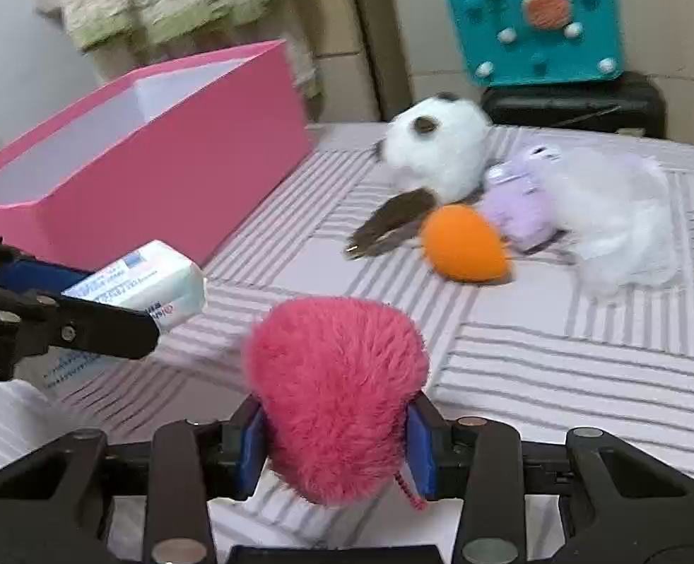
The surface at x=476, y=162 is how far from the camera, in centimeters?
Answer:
34.5 centimeters.
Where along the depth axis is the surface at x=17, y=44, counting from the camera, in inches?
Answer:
It's 48.6 inches away.
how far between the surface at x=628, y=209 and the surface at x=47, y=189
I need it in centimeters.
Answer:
Estimated: 47.3 centimeters.
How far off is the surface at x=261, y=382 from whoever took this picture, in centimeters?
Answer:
I'd estimate 13.1 centimeters.
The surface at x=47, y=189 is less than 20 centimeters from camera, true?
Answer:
No
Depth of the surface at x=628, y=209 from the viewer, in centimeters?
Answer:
Approximately 23.8 centimeters.
